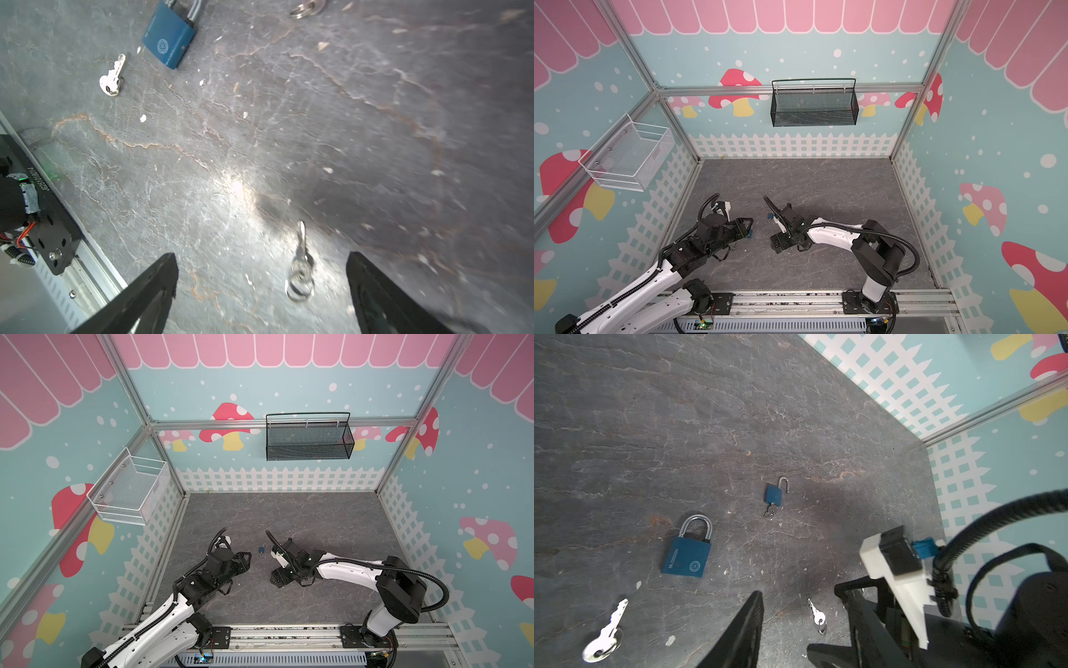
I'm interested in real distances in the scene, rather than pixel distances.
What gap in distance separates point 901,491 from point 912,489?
0.236 feet

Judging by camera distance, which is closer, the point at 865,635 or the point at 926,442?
the point at 865,635

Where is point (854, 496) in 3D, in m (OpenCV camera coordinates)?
(0.112, 0.002, 0.410)

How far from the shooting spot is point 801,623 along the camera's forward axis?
26.5cm

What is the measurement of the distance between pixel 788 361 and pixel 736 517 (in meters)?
0.333

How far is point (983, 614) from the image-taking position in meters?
0.569

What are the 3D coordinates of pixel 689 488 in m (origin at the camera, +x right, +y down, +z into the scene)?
(-0.140, -0.008, 0.226)

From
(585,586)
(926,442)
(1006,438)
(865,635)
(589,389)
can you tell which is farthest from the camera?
(926,442)

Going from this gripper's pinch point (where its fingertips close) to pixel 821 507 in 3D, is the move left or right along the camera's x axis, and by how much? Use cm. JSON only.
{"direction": "right", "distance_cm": 3.4}

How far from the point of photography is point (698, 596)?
0.204 m

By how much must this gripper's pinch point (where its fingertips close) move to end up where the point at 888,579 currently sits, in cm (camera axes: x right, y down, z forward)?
(7.2, 1.6, 6.5)

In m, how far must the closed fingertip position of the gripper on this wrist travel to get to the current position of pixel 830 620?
0.243

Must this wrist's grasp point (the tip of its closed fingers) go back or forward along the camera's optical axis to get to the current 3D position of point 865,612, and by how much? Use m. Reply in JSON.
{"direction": "back", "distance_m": 0.018}

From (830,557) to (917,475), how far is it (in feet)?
1.632

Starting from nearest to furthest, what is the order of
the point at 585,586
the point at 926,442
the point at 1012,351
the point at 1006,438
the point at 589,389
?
the point at 585,586, the point at 589,389, the point at 1012,351, the point at 1006,438, the point at 926,442

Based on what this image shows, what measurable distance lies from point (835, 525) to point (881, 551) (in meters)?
0.195

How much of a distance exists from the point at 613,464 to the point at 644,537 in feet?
0.251

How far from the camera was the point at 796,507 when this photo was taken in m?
0.312

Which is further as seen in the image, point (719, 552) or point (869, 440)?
point (869, 440)

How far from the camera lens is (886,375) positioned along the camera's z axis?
56.9cm

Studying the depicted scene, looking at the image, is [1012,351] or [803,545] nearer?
[803,545]

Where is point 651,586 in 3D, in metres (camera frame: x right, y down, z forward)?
(-0.153, 0.084, 0.185)

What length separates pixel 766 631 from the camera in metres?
0.235

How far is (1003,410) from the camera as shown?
2.064 ft

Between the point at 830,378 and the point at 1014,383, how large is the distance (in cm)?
59.9

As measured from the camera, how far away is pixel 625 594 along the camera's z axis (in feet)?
0.568

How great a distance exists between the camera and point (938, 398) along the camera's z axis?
0.635 m
